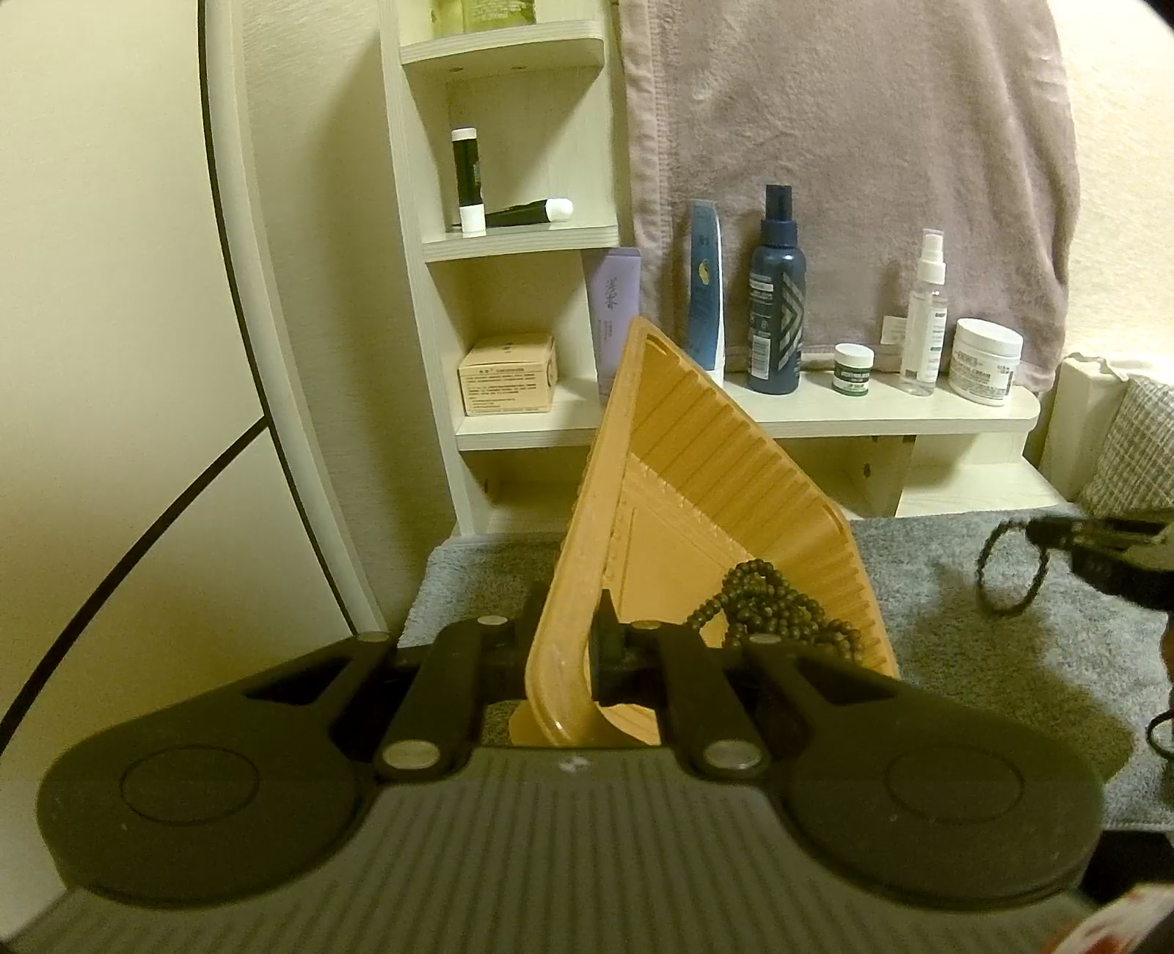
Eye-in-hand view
Operator: I need the small box at column 507, row 372 at the mauve towel at column 902, row 117. Do I move it left or right in the picture?
a) left b) right
Robot: b)
Operator: In relation to the small box at column 507, row 372, is the orange tray at column 687, row 492 right or left in the image?
a) right b) left
Robot: a)
Operator: Estimate the width of the small box at column 507, row 372: is it below 200mm?
a) Yes b) No
Robot: a)
